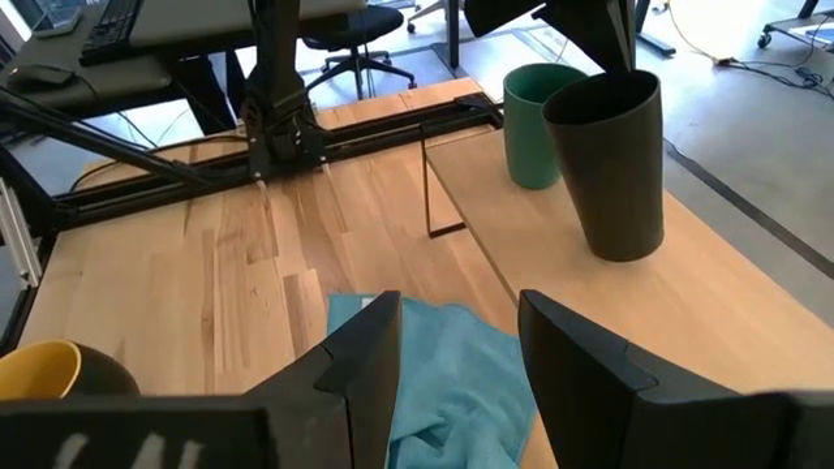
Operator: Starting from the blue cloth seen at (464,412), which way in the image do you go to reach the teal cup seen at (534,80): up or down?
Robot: up
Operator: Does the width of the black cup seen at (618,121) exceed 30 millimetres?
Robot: yep
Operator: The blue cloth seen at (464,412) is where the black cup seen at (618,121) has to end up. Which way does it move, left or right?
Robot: left
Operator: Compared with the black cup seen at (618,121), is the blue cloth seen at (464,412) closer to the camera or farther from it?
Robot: farther
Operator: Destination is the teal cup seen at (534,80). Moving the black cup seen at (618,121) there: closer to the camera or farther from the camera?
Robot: farther
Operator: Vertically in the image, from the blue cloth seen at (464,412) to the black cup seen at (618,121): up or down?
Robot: up
